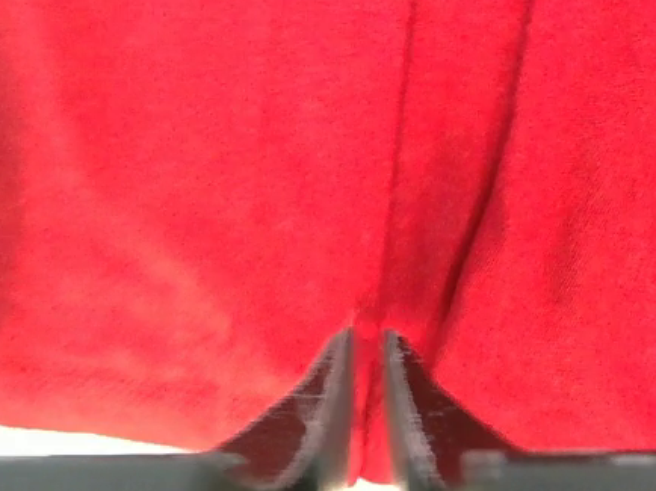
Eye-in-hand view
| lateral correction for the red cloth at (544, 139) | Right. |
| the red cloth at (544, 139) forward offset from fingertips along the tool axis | 3 cm. |
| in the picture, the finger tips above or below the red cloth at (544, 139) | Below. |
